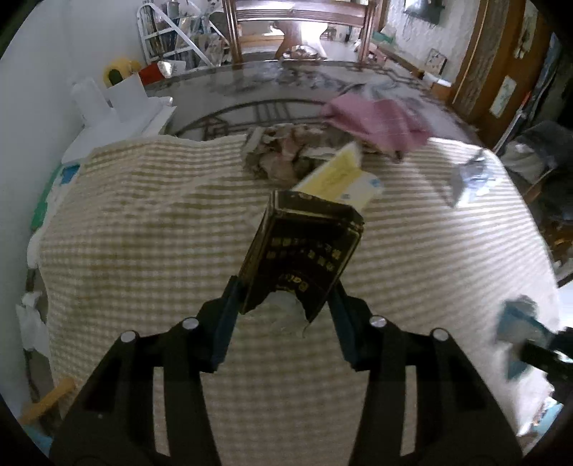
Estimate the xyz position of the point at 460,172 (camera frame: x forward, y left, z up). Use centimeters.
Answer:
(20.0, -21.5, 6.4)

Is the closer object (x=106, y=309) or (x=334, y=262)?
(x=334, y=262)

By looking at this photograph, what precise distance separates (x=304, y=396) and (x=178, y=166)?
0.26 metres

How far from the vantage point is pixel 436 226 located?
0.20m

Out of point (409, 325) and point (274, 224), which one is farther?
point (409, 325)

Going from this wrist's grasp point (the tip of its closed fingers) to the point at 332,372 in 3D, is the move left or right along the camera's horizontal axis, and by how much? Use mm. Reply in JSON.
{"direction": "right", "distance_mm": 36}

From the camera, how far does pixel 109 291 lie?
15.3cm

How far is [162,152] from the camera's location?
0.23 m

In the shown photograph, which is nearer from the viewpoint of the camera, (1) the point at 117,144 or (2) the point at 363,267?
(2) the point at 363,267

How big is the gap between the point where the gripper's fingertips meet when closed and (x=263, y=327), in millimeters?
51

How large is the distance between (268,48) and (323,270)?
6.582 feet

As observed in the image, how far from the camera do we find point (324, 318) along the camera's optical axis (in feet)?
0.52

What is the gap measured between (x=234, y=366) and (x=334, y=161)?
181 millimetres

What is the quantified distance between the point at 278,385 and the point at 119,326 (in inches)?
5.80

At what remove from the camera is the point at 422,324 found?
0.15 m

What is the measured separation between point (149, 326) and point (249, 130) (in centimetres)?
20.3

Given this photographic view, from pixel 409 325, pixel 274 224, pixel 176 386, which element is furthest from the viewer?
pixel 409 325

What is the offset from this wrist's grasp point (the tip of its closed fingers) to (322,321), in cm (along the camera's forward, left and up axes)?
(2.6, -2.9, -4.0)

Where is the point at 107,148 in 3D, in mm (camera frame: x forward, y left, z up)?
(207, 235, 101)

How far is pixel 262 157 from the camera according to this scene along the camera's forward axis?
0.649 ft

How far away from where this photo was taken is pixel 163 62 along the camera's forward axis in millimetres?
591

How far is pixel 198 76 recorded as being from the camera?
402mm

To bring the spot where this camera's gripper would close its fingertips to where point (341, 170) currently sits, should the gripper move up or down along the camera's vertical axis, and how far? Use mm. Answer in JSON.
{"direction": "up", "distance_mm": 81}

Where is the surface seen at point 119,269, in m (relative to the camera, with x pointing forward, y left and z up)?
(0.160, 0.154, -0.042)

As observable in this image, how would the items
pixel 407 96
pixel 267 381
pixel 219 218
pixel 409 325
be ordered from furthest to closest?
pixel 407 96 > pixel 219 218 > pixel 409 325 > pixel 267 381

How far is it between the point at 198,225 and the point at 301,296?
0.13 m

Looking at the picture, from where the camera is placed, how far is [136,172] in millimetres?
202
